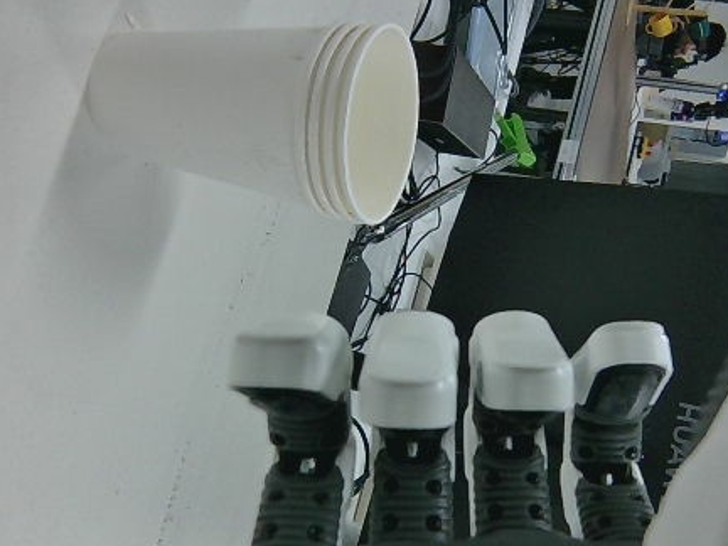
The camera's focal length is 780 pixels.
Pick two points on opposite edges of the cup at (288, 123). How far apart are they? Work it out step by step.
Real span ≈ 13.8 cm
Opposite edges: (95, 123), (417, 123)
Span in pixels = 417 − 95 = 322 px
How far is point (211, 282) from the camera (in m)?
0.446
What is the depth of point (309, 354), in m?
0.140
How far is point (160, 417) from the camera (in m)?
0.425
